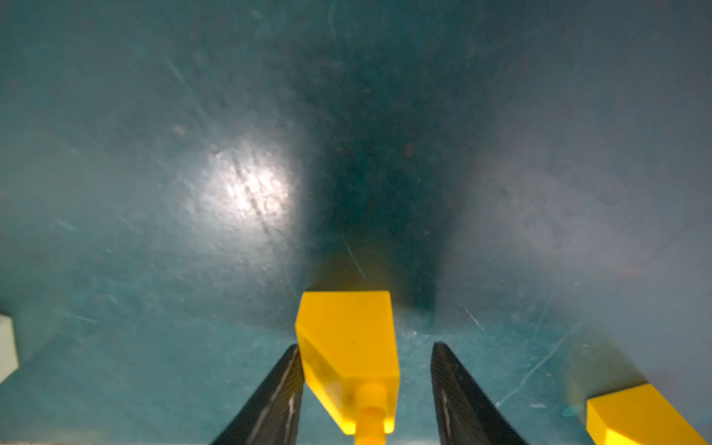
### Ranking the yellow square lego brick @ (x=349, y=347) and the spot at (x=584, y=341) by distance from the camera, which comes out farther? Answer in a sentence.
I'd go with the spot at (x=584, y=341).

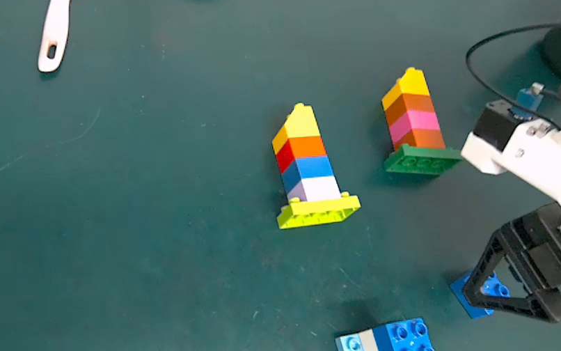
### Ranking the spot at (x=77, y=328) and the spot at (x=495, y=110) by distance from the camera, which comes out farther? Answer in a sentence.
I'd go with the spot at (x=495, y=110).

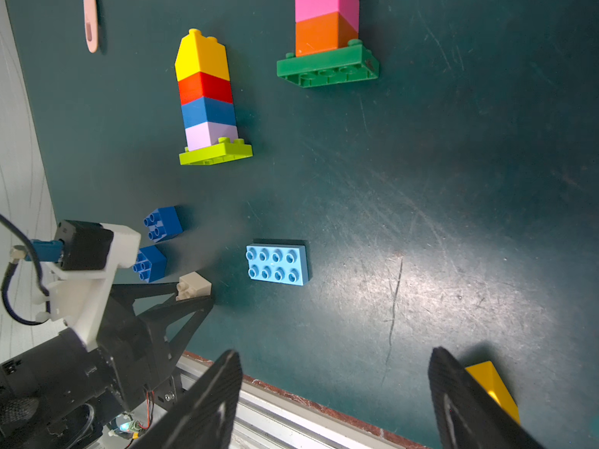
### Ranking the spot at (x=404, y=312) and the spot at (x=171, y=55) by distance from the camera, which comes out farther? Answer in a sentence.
I'd go with the spot at (x=171, y=55).

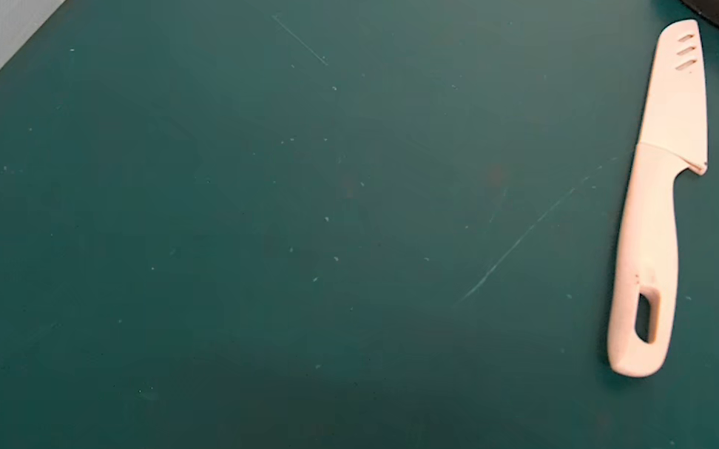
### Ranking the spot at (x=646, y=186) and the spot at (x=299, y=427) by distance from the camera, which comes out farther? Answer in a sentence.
I'd go with the spot at (x=646, y=186).

